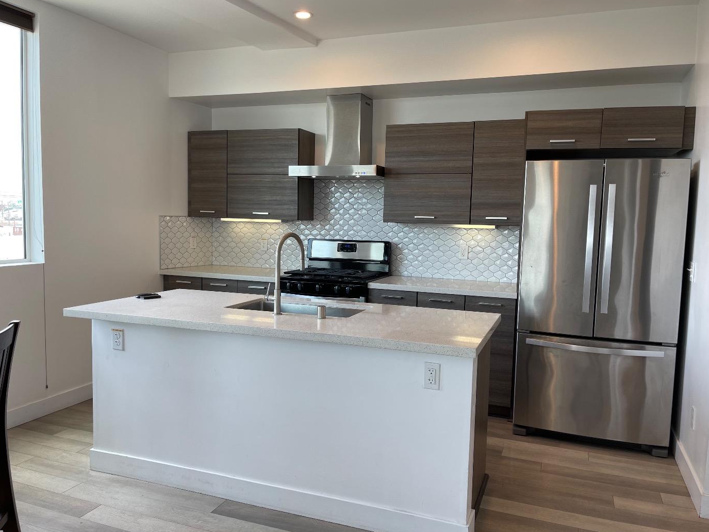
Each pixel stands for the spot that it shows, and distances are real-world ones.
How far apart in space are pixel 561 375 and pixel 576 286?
2.00 ft

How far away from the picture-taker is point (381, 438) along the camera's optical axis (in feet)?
8.31

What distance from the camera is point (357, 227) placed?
504 cm

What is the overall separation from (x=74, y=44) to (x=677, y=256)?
4.36 meters

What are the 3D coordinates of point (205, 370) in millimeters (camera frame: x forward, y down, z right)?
(2850, 537, -762)

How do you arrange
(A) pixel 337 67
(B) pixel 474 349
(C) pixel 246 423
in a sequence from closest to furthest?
(B) pixel 474 349, (C) pixel 246 423, (A) pixel 337 67

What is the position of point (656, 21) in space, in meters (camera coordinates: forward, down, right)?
(3.55, -1.58, 1.96)

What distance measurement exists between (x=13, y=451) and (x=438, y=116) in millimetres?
3873

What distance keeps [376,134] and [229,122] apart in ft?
5.07

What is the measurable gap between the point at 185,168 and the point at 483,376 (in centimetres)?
368

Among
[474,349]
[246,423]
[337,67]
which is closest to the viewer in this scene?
[474,349]

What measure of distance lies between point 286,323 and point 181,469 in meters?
1.02

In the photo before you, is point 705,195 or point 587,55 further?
point 587,55

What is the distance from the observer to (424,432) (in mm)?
2448

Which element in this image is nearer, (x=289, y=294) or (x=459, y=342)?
(x=459, y=342)

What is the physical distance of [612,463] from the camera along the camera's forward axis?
3.39 m

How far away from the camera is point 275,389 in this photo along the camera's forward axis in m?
2.72

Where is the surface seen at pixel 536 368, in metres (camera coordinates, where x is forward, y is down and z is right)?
(3.76, 0.70, 1.24)

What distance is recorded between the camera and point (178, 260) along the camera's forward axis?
17.1 feet

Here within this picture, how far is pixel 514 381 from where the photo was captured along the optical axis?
399 cm

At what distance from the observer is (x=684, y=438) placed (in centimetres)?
326

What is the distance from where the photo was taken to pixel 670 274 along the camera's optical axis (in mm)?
3397
